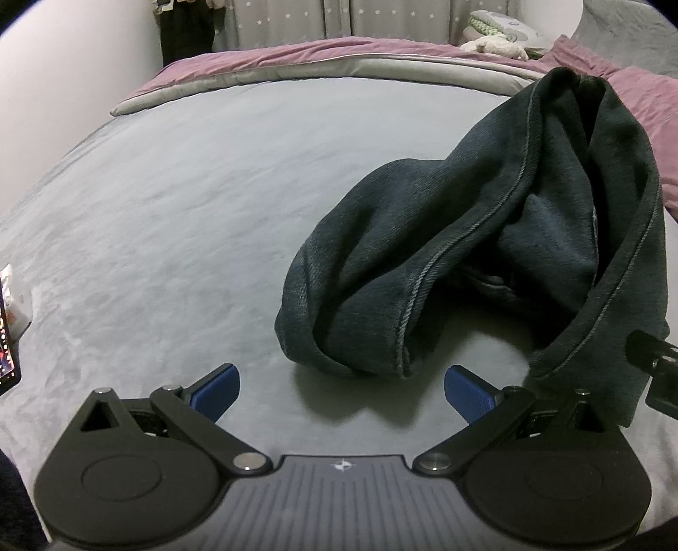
**How far does the grey bed sheet at x=170, y=204 lie from the point of view of this shot? No need to be exact. If it isn't there, say can't see it.**
40 cm or so.

**depth from camera for the point at x=525, y=211
No need to be exact.**
Maybe 16 cm.

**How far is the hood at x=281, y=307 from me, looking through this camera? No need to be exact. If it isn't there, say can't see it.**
can't see it

